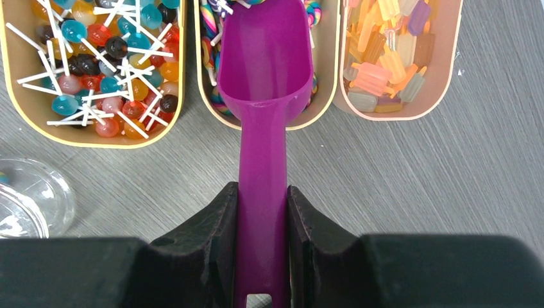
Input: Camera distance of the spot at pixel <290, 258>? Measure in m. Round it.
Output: 0.11 metres
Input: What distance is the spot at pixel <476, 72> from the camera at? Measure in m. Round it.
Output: 0.29 metres
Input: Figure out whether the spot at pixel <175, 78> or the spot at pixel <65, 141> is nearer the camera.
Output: the spot at pixel <65, 141>
